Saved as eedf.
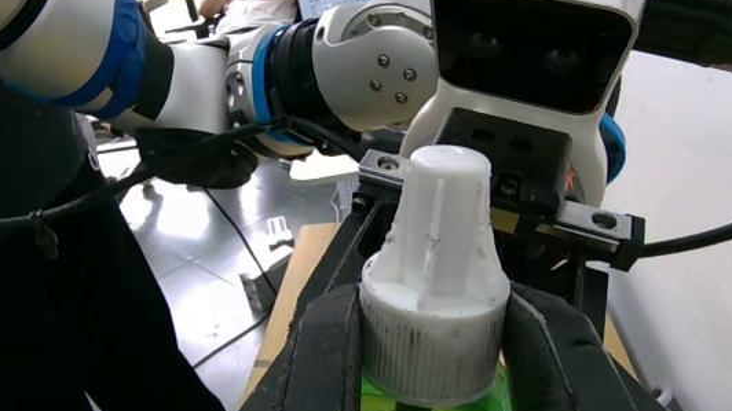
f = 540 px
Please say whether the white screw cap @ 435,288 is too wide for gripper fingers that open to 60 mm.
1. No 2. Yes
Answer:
1.
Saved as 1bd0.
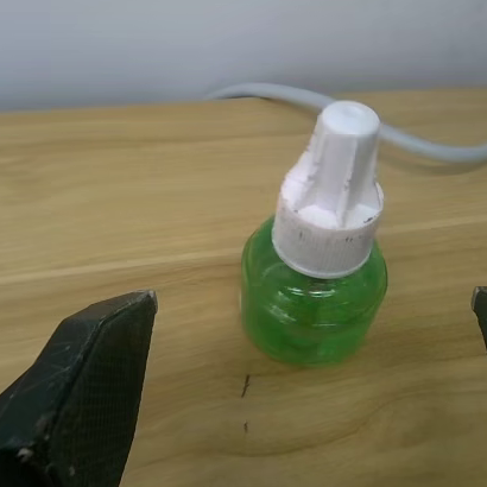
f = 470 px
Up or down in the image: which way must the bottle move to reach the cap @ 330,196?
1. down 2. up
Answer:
2.
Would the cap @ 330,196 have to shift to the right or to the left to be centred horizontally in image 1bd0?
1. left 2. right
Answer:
1.
